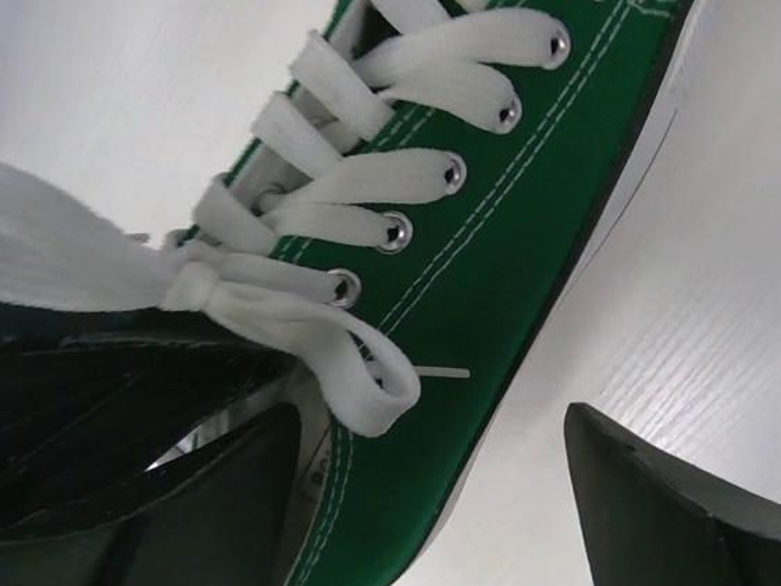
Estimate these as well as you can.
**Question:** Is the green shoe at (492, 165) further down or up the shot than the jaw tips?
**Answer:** up

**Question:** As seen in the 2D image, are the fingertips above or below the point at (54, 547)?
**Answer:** above

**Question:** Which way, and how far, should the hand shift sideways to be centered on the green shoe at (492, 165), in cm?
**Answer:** right: 1.4

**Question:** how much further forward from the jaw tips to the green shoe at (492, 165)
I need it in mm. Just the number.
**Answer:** 22

